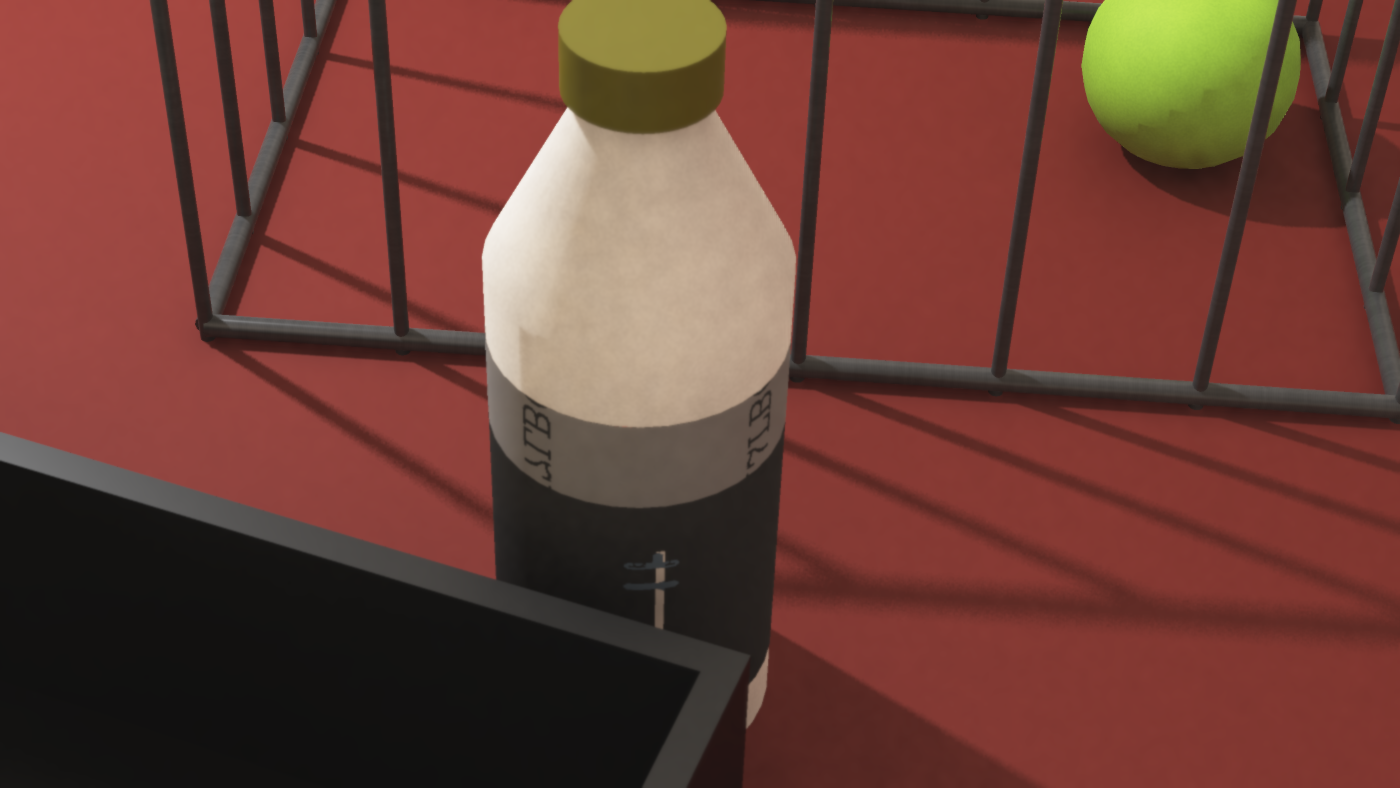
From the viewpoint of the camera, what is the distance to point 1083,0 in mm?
745

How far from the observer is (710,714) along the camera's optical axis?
414mm

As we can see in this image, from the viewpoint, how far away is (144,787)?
0.488 metres

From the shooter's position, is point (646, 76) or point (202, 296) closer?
point (646, 76)

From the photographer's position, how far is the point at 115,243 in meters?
0.635

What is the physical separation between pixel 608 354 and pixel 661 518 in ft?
0.140

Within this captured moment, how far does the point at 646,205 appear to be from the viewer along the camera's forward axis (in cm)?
41.3

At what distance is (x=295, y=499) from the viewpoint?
560 mm

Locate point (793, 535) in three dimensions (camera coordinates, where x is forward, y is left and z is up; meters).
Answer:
(0.556, -0.023, -0.034)

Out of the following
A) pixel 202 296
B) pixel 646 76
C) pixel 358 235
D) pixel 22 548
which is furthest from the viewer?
pixel 358 235

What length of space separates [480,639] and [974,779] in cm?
12.5

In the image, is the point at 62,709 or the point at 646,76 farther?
the point at 62,709

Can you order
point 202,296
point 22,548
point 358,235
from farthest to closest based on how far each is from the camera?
1. point 358,235
2. point 202,296
3. point 22,548

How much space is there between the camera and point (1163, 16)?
0.640m

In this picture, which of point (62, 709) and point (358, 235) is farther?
point (358, 235)

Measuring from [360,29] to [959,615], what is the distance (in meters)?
0.298

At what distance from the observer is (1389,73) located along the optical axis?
24.83 inches

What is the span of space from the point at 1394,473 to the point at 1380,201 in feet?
0.387

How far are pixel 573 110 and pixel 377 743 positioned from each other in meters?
0.145

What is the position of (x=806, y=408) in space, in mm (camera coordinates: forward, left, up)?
(591, -27, -4)

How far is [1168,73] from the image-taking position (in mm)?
638

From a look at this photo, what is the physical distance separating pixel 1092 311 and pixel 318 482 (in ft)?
0.702

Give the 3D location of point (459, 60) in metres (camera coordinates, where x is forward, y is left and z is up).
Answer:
(0.708, 0.074, 0.103)
